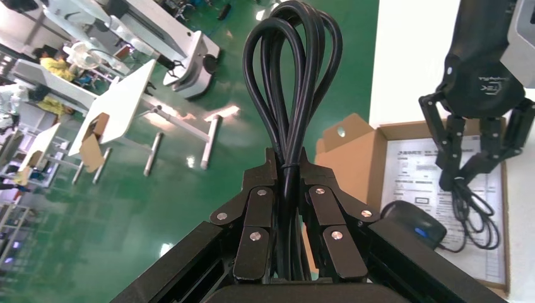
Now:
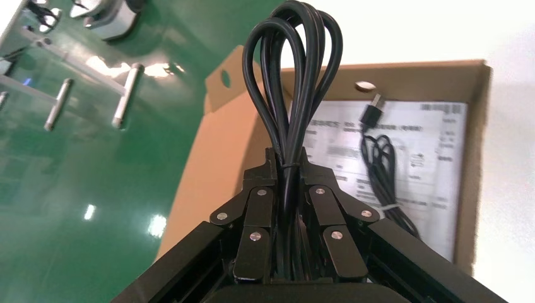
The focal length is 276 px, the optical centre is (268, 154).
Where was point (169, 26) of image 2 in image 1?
[236, 81]
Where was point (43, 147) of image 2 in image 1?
[143, 189]
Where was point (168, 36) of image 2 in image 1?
[236, 89]
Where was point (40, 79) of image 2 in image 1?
[138, 134]
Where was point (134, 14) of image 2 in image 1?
[210, 75]
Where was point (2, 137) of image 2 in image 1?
[110, 183]
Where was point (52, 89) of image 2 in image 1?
[147, 142]
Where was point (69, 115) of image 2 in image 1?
[161, 162]
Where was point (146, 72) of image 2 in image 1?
[224, 122]
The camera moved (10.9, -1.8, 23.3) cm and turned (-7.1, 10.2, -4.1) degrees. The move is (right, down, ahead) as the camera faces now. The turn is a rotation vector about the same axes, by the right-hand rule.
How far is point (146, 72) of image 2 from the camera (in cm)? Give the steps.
In image 1: (224, 122)
Lens distortion: small
Without the rotation = (224, 122) rotated by (7.1, -10.2, 4.1) degrees = (174, 79)
Disparity in x = 174 - 146 = 28 px
Pixels from centre = 174 - 268 = -94 px
Depth = (focal length · move right - pixels from centre · move ahead) / disparity = (276 · 10.9 - (-94) · 23.3) / 28 = (3008.4 - (-2190.2)) / 28 = 5198.6 / 28 = 185.7 cm
